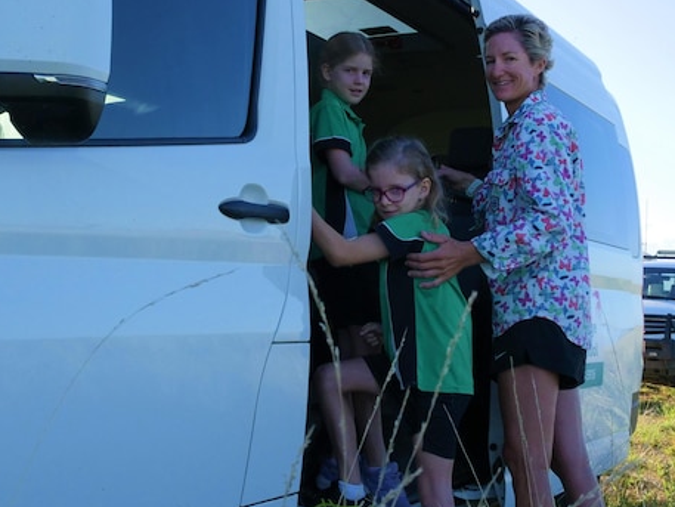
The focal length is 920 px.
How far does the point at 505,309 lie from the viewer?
2.83 metres

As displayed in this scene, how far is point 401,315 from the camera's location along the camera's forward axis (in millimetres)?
2664

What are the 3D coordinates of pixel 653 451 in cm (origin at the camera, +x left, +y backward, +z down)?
(-230, -661, 144)

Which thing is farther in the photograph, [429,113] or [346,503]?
[429,113]

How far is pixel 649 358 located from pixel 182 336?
9398 mm

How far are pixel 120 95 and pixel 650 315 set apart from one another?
9.95m

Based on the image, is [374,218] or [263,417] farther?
[374,218]

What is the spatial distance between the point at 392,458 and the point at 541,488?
79 centimetres

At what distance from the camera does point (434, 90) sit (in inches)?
210

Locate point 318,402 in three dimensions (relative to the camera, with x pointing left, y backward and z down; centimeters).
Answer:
(6, -302, 49)

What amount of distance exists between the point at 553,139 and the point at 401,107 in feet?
9.23

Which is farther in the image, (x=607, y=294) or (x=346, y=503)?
(x=607, y=294)

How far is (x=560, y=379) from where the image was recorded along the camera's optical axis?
2859 mm

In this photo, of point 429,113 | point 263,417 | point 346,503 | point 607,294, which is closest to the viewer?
point 263,417

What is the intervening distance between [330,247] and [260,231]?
0.32 metres

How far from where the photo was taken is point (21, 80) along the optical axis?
1569 millimetres

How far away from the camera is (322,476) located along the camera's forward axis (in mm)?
3127

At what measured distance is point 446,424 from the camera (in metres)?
2.64

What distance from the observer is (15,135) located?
180 cm

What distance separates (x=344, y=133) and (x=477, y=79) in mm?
2341

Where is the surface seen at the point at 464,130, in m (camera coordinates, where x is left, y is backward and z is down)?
(-0.57, -4.10, -0.55)

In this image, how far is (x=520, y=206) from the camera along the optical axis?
9.23 ft

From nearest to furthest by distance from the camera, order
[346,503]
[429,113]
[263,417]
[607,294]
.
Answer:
[263,417]
[346,503]
[607,294]
[429,113]
